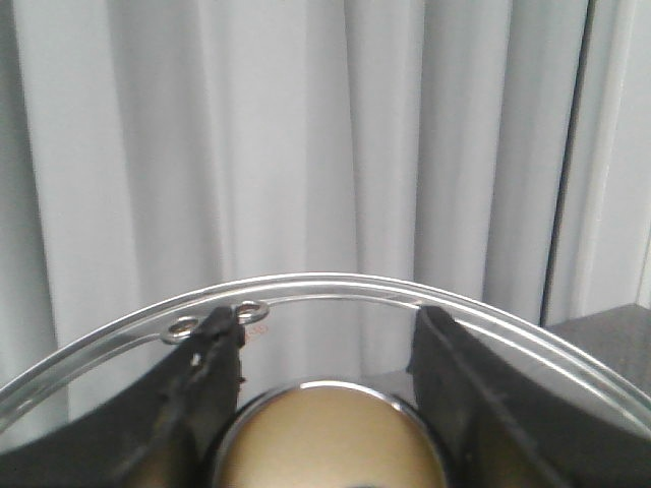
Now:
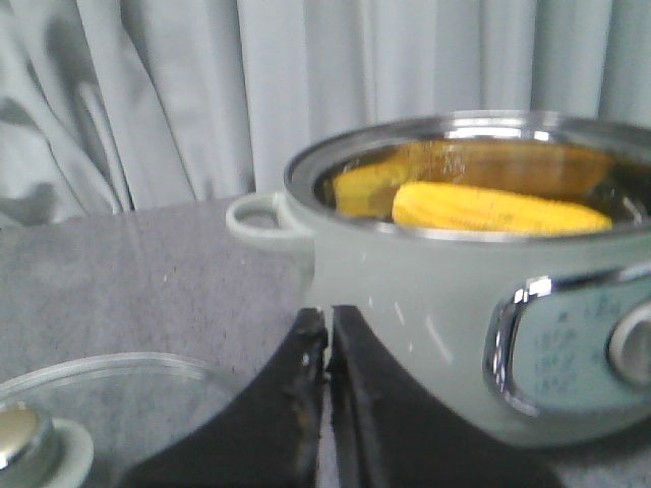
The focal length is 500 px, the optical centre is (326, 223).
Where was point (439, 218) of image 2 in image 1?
out of view
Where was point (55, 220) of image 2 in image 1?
out of view
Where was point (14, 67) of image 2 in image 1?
out of view
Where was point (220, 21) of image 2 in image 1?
[14, 240]
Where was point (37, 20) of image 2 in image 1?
out of view
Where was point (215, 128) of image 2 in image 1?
[5, 366]
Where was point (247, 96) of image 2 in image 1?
[56, 323]
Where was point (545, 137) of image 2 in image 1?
out of view
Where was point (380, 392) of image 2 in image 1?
on the gripper
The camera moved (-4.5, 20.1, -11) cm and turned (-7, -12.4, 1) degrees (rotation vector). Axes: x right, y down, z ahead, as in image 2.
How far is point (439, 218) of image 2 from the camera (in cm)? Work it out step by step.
In image 1: out of view, so can't triangulate
Depth by eye ~ 36.2 cm
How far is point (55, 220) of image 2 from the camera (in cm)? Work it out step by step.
In image 1: out of view, so can't triangulate
Depth by eye ~ 66.5 cm
